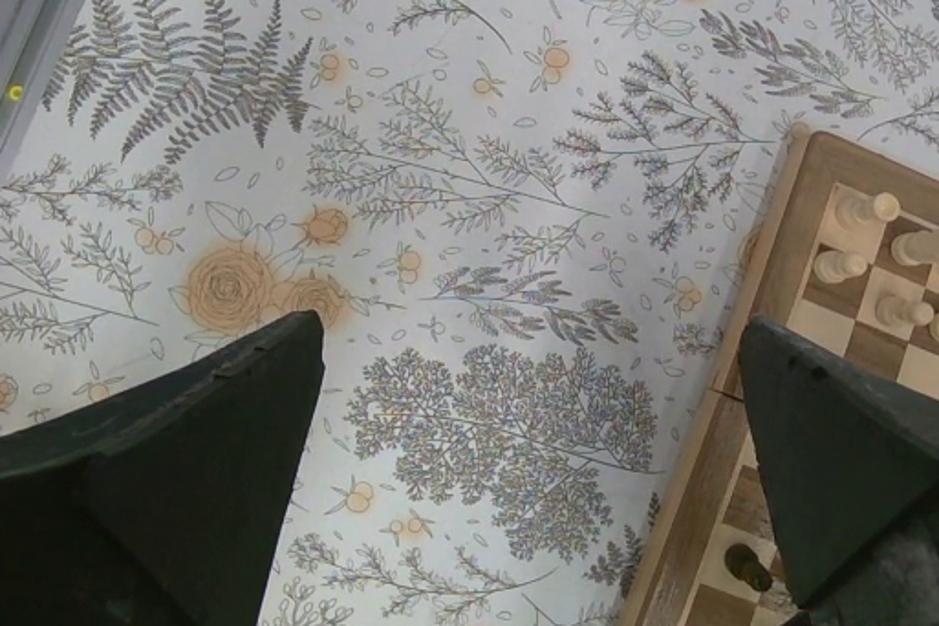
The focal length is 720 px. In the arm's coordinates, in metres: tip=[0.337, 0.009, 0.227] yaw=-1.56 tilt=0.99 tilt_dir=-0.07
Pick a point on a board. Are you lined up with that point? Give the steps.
Board: pixel (689, 615)
Spot straight below the gripper: (478, 324)
Offset right in the image ≈ 0.101 m
Offset up in the image ≈ -0.137 m
Image right, in the arm's axes = (cos(yaw), sin(yaw)) = (cos(-1.56), sin(-1.56)) = (0.011, -1.000)
Image up, in the arm's axes = (-sin(yaw), cos(yaw)) = (1.000, 0.011)
Move = offset right × image right + offset up × image up = 0.101 × (0.011, -1.000) + (-0.137) × (1.000, 0.011) = (-0.136, -0.103) m
Goal = tip + move = (0.337, 0.009) + (-0.136, -0.103) = (0.201, -0.094) m
Length of the move = √((-0.136)² + (-0.103)²) = 0.171 m
Lined up (within 0.02 m)? 0.171 ≥ 0.02, so no
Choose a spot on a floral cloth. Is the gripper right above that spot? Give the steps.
Floral cloth: pixel (445, 70)
Spot straight below the gripper: (478, 324)
Offset right in the image ≈ -0.021 m
Offset up in the image ≈ 0.130 m
Image right, in the arm's axes = (cos(yaw), sin(yaw)) = (cos(-1.56), sin(-1.56)) = (0.011, -1.000)
Image up, in the arm's axes = (-sin(yaw), cos(yaw)) = (1.000, 0.011)
Move = offset right × image right + offset up × image up = -0.021 × (0.011, -1.000) + 0.130 × (1.000, 0.011) = (0.130, 0.022) m
Goal = tip + move = (0.337, 0.009) + (0.130, 0.022) = (0.467, 0.031) m
Length of the move = √(0.130² + 0.022²) = 0.132 m
Lined up (within 0.02 m)? 0.132 ≥ 0.02, so no
